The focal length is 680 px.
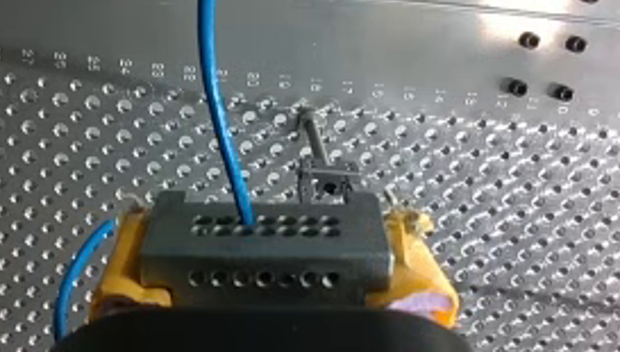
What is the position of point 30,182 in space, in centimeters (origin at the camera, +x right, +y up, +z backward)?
(-19.5, -0.5, -46.9)

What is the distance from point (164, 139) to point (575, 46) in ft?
0.906

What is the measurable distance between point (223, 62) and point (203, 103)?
0.031m

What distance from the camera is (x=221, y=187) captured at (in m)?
0.476

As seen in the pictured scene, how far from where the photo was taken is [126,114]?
1.496ft

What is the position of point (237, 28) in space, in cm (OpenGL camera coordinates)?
(-4.7, 9.5, -44.3)

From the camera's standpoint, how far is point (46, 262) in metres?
0.486

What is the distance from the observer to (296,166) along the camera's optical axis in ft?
1.558

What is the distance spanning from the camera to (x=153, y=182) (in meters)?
0.472

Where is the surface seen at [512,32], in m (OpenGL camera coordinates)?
(0.129, 0.091, -0.454)

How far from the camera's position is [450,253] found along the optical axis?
1.651 feet

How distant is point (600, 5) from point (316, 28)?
179 millimetres

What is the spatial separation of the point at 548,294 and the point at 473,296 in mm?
55

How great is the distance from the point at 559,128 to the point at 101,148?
312 mm

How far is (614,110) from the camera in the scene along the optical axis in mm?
474

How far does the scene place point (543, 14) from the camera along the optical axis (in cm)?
45.2

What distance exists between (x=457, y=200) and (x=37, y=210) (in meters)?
0.297

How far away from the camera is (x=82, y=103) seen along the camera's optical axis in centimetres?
45.2
